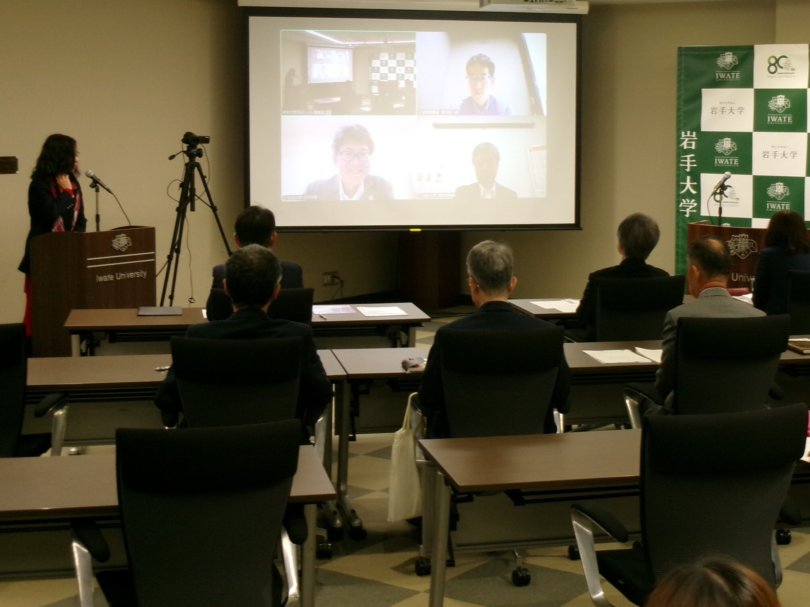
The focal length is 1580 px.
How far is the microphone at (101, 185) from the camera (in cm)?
889.9
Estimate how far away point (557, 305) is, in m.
8.57
